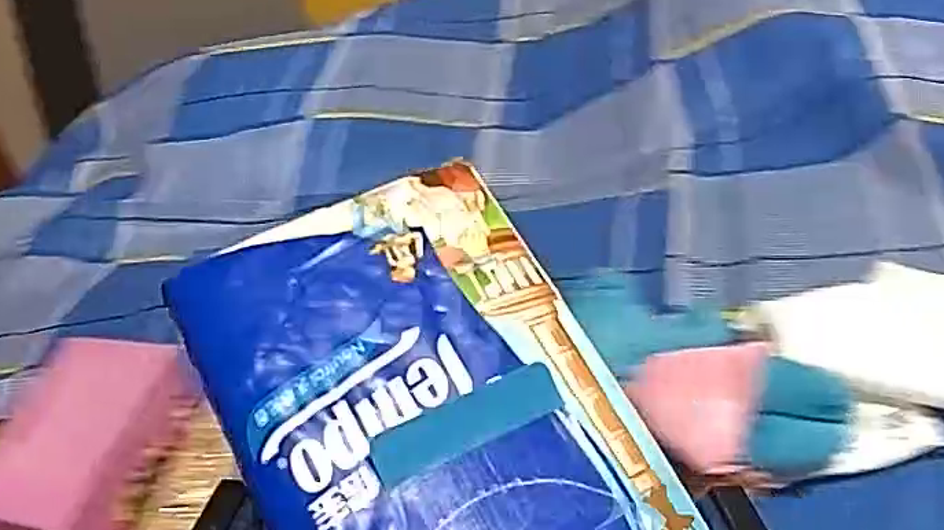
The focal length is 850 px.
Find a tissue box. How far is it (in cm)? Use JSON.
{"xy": [99, 416], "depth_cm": 29.3}
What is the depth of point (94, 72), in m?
1.243
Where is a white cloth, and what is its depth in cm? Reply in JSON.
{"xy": [908, 337], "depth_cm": 36.0}
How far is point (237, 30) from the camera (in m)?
1.085
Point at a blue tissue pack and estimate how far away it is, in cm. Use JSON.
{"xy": [473, 510], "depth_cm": 10.0}
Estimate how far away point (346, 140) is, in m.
0.742
